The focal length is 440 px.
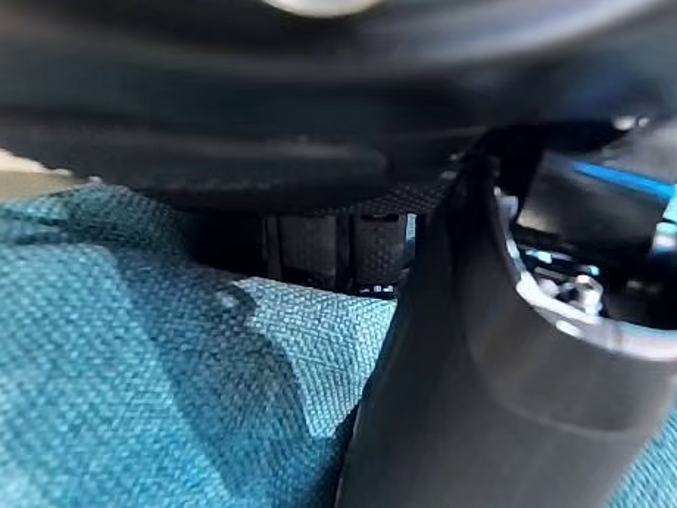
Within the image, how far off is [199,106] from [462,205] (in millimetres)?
39

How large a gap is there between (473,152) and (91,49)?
0.05 meters

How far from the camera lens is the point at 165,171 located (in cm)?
7.2

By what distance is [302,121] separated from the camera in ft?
0.20

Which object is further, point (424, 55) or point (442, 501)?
point (442, 501)

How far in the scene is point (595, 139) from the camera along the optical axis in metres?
0.06

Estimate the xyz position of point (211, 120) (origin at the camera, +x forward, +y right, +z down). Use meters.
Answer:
(0.062, -0.017, -0.018)

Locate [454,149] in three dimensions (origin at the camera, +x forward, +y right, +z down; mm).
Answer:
(64, 17, -15)

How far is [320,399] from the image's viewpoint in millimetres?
81

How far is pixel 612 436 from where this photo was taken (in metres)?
0.06

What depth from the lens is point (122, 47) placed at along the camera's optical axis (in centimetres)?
5.2

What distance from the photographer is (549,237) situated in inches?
2.66

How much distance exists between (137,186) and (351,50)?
1.77 inches

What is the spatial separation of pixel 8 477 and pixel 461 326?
7.4 cm

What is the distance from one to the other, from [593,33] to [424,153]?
0.03 m

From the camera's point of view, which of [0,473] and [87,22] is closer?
[87,22]

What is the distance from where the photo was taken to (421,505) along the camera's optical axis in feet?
0.24

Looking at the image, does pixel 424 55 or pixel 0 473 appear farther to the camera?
pixel 0 473

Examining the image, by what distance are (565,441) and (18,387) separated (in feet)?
0.28

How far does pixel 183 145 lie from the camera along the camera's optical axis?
6.6cm

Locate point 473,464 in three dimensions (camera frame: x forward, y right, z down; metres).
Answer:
(0.070, 0.022, 0.034)
